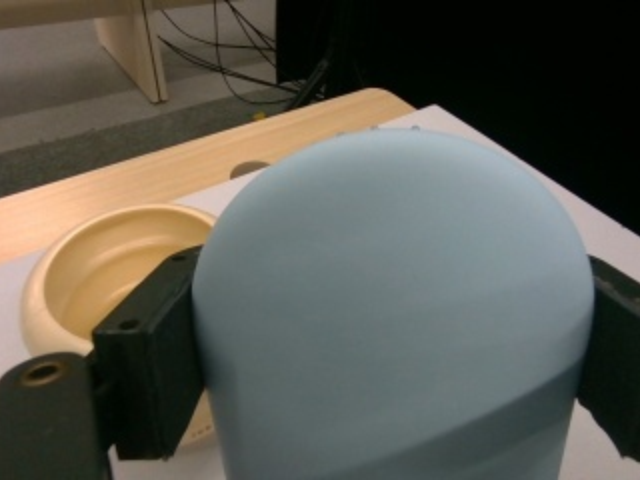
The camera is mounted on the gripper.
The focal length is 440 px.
(1) Order the spot at pixel <27, 203> and the spot at pixel <383, 239> by distance to the camera: which is closest?
Solution: The spot at pixel <383, 239>, it seems.
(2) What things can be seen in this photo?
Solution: A light blue rounded object held between dark gripper fingers, a cream bowl, a table with a white surface on it, and some black cables.
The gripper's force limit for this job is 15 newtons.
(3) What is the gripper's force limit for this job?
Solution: The gripper's force limit is 15 newtons.
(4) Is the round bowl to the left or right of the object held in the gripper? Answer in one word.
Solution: Left
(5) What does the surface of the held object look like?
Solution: Smooth and plain, with a shadow across it
(6) From the camera, how far is the spot at pixel <101, 41>? Answer in m.
Solution: Maybe 2.003 meters.
(7) So how far away from us is the cream bowl at pixel <95, 271> in this picture? Answer in m.
Solution: 0.234 meters.
(8) Please give distance of the cream bowl at pixel <95, 271> from the spot at pixel <345, 231>. Answer in m.
Solution: Looks like 0.205 meters.
